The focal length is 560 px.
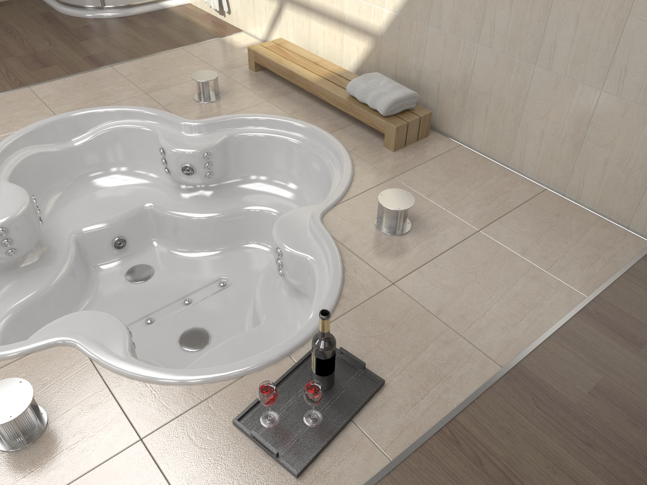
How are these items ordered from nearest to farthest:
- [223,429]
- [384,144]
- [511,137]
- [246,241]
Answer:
1. [223,429]
2. [511,137]
3. [384,144]
4. [246,241]

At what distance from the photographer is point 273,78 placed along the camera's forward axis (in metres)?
3.42

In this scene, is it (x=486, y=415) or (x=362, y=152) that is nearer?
(x=486, y=415)

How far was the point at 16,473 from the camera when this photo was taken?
4.88 ft

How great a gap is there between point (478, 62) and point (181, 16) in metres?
2.59

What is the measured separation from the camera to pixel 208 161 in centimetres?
293

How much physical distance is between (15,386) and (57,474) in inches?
10.6

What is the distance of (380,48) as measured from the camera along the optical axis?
3041 mm

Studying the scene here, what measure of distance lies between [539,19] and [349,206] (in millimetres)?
1085

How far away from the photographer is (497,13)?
242 centimetres

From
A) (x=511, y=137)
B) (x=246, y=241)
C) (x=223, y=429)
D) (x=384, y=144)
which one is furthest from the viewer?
(x=246, y=241)

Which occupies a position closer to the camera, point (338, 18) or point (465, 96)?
point (465, 96)

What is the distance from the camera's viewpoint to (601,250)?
223 centimetres

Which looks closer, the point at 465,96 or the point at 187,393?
the point at 187,393

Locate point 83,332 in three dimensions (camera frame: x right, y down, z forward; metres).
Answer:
(-0.82, 0.31, 1.92)

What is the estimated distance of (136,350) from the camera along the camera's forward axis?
261 centimetres

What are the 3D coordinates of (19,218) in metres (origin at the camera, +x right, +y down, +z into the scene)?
(-1.32, -0.10, 2.45)

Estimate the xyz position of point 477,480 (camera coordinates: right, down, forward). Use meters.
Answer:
(0.41, 0.64, 1.50)

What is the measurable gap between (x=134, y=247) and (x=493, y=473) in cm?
227

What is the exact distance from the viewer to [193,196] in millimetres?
3097

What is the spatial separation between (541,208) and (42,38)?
11.3 feet

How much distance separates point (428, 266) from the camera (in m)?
2.15

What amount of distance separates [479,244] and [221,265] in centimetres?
144
